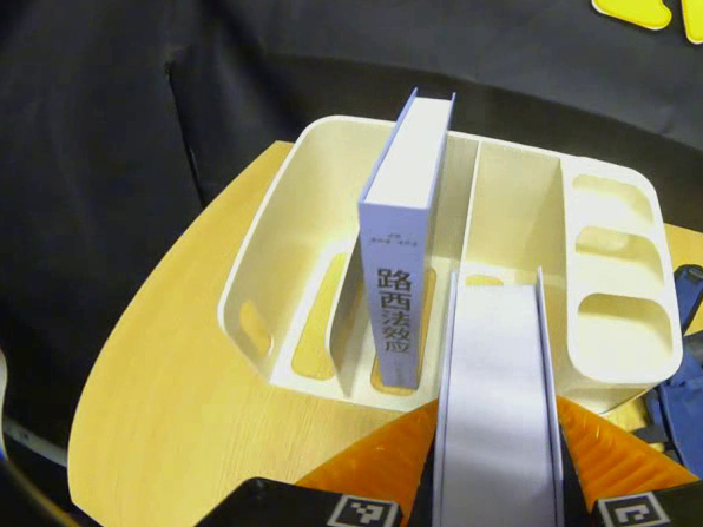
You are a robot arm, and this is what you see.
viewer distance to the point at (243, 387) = 14in
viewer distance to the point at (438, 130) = 9in
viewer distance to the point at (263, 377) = 14in
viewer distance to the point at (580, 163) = 11in
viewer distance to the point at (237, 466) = 12in
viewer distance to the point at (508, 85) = 17in
